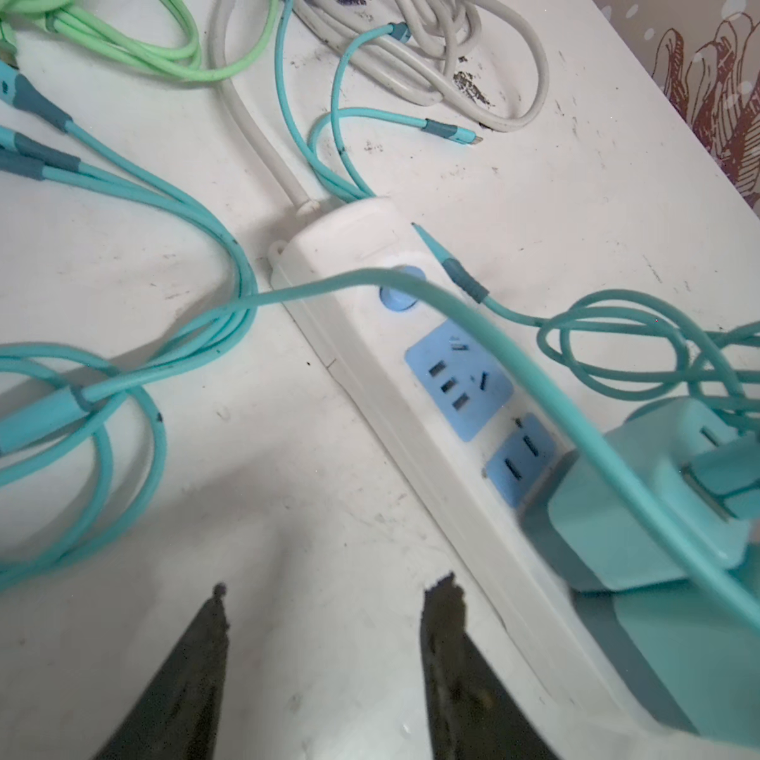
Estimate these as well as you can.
I need the strip at (373, 315) at the plugs at (590, 531). Do I move it left or right in the picture?
=> right
Gripper should approach the strip at (373, 315). Up or down in the image?
=> up
Using the strip at (373, 315) as the anchor, which vertical direction in the image is the plugs at (590, 531)? Answer up or down.
=> down
Does a forward translation of 9 centimeters carry the gripper's fingertips past the point level with the strip at (373, 315)? (yes/no)
=> yes
